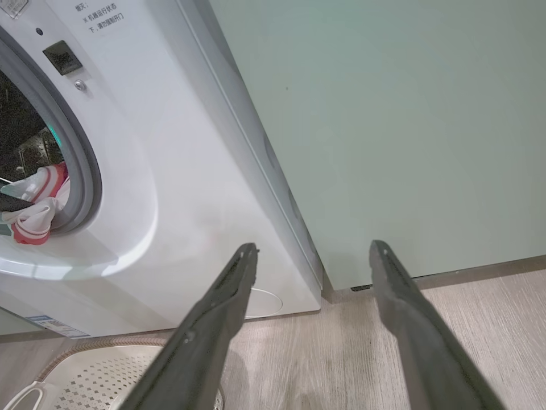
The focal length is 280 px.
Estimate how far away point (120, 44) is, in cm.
19.3
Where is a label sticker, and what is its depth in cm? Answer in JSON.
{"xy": [41, 320], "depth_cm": 55.0}
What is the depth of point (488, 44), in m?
0.204
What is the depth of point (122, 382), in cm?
49.9
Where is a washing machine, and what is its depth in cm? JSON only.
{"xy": [95, 84], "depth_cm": 23.1}
